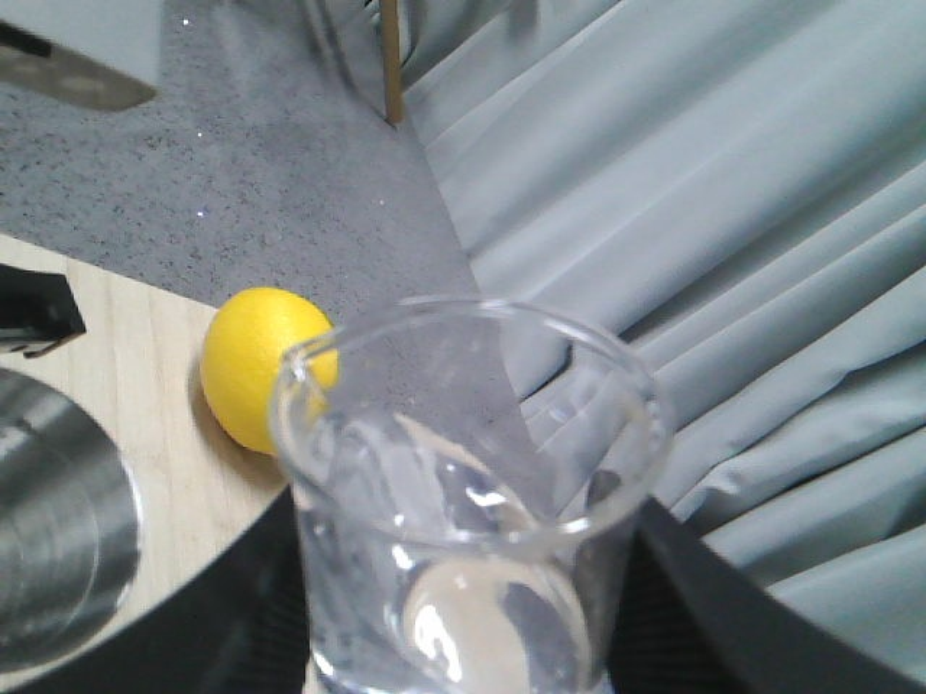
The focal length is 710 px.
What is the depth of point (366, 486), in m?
0.09
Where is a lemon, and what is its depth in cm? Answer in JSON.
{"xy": [262, 321], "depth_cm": 32.2}
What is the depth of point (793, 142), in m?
0.60
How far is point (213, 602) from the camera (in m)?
0.08
